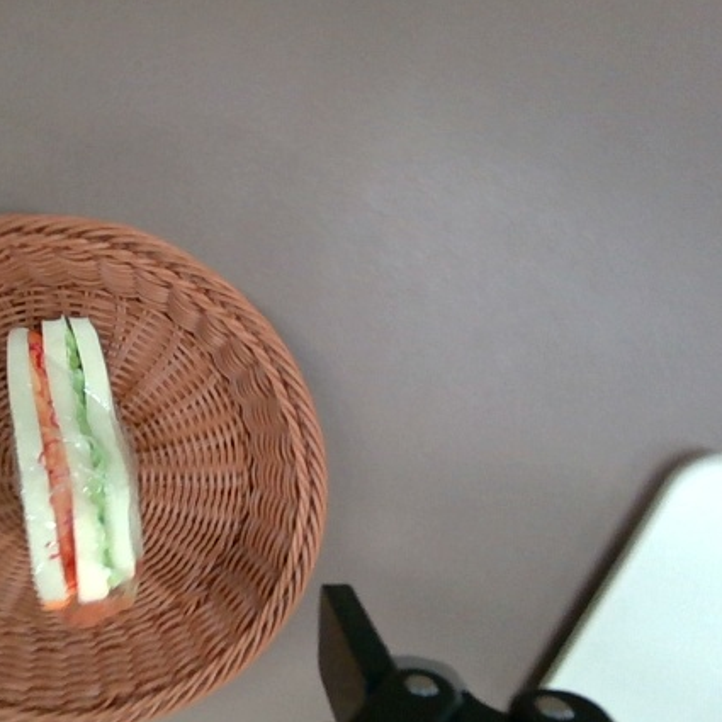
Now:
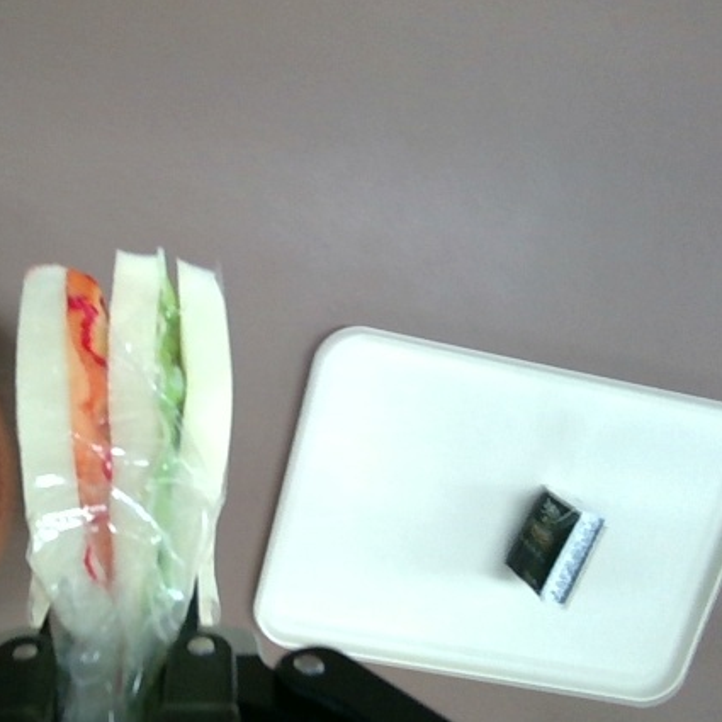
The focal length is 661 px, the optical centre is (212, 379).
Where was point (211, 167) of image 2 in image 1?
[621, 235]
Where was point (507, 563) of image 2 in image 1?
out of view
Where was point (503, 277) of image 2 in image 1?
out of view
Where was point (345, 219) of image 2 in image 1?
out of view
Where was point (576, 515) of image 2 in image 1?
out of view
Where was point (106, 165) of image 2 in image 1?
[501, 205]
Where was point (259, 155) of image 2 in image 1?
[680, 234]
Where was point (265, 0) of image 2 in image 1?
out of view
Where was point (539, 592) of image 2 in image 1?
out of view
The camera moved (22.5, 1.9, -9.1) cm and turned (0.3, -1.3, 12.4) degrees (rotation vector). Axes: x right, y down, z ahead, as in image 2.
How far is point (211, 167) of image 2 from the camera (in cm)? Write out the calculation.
Same point in image 1: (621, 235)
Lens distortion: small
Corrected for the turn = (621, 235) rotated by (-0.3, 1.3, -12.4) degrees = (600, 150)
Shift in x = 600 − 211 = 389 px
Pixels from centre = 600 − 212 = 388 px
Depth = (focal length × move right − pixels from centre × move ahead) / shift = (661 × 22.5 − 388 × (-9.1)) / 389 = (14872.5 − (-3530.8)) / 389 = 18403.3 / 389 = 47.3 cm
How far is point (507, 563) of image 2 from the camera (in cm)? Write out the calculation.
Same point in image 1: out of view, so can't triangulate
Depth ≈ 53.7 cm
